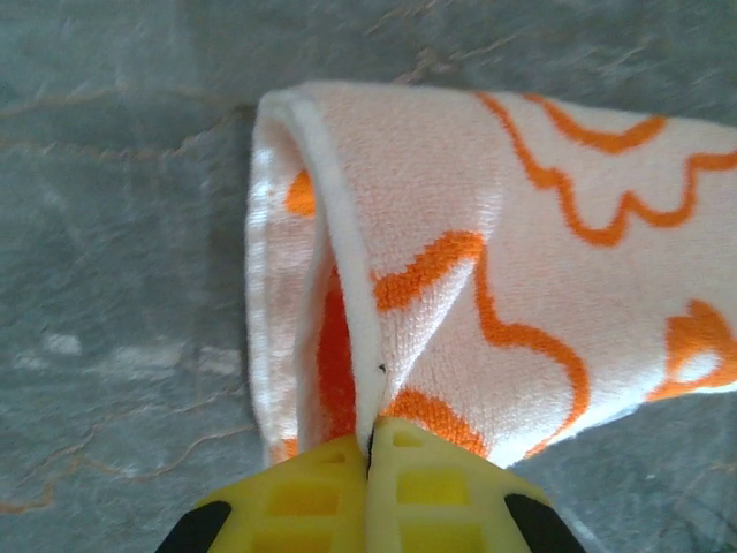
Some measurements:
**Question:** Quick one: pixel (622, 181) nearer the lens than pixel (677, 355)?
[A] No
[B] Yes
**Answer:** A

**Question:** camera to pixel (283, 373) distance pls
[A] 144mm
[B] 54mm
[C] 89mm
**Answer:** A

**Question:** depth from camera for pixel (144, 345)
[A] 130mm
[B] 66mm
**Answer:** A

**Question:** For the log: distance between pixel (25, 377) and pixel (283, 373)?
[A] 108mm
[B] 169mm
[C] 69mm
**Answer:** C

